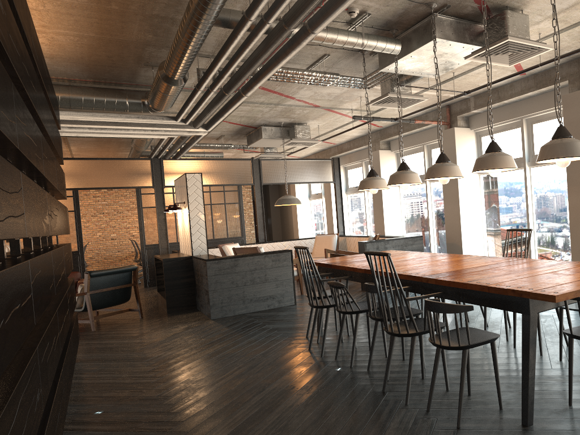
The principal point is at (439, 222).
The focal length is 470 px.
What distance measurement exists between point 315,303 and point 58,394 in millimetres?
2074

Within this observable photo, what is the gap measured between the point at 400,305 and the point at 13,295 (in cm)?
197

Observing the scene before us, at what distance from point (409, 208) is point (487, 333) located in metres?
7.59

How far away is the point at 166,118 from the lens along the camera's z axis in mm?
6332

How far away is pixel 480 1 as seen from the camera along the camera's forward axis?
13.8ft

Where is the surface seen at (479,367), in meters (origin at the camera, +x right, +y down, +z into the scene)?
(0.32, 1.16, 3.78)

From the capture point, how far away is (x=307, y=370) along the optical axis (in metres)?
3.99

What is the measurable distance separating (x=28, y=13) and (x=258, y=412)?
291 cm

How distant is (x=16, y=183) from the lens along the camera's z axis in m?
1.90

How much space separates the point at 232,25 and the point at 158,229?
24.4 ft

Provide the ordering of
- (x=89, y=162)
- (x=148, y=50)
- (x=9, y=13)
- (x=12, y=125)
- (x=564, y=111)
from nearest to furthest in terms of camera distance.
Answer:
(x=12, y=125) → (x=9, y=13) → (x=148, y=50) → (x=564, y=111) → (x=89, y=162)

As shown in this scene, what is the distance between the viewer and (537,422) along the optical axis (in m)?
2.77

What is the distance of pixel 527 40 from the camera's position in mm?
4208

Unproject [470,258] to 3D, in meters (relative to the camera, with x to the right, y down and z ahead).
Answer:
(0.30, 0.35, 4.55)

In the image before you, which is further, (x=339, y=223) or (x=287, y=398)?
(x=339, y=223)

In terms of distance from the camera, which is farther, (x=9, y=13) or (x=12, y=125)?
(x=9, y=13)

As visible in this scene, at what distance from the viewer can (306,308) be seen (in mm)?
6688

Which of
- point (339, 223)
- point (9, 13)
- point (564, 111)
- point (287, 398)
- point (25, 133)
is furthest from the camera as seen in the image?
point (339, 223)

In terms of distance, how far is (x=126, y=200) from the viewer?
13.3 meters

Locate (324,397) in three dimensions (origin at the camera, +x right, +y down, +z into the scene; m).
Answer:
(-0.82, 1.26, 3.38)

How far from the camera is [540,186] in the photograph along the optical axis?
24.2ft

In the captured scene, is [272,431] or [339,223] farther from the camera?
[339,223]

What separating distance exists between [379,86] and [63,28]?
11.8 feet
